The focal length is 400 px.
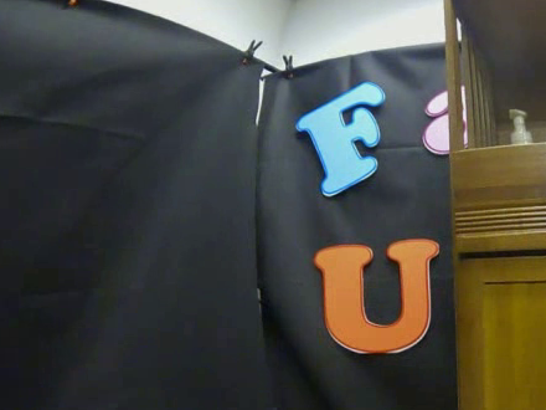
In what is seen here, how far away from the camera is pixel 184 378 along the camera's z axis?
779mm

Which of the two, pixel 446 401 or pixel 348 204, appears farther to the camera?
pixel 348 204

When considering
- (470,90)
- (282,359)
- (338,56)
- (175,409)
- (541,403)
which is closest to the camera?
(541,403)

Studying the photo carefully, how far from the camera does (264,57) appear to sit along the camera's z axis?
128.8 centimetres

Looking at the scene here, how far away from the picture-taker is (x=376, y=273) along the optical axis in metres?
0.910

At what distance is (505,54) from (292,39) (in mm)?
847

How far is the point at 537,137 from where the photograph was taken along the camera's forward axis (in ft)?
2.402

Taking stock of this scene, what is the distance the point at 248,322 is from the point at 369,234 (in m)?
0.379

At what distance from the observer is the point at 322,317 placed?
0.953 meters

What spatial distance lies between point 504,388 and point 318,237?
68.5 centimetres

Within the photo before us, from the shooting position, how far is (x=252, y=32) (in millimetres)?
1297

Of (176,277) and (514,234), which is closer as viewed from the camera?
(514,234)

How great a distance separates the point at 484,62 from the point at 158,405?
105.7cm

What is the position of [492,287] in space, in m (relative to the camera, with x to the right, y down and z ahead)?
(0.252, 0.105, 0.398)

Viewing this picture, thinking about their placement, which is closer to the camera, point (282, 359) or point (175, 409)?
point (175, 409)

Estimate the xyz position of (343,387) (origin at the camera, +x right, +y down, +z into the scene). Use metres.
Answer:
(0.151, 0.506, 0.881)

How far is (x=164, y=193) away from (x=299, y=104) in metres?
0.507

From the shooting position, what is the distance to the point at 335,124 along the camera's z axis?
107.8 cm

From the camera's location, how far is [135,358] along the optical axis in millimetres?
735

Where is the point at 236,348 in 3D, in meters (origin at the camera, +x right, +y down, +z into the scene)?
(-0.103, 0.362, 0.881)

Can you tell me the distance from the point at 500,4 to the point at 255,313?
36.61 inches

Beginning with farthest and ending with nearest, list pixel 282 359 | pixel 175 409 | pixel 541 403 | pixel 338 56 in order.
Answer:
pixel 338 56, pixel 282 359, pixel 175 409, pixel 541 403

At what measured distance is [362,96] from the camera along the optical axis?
41.90 inches
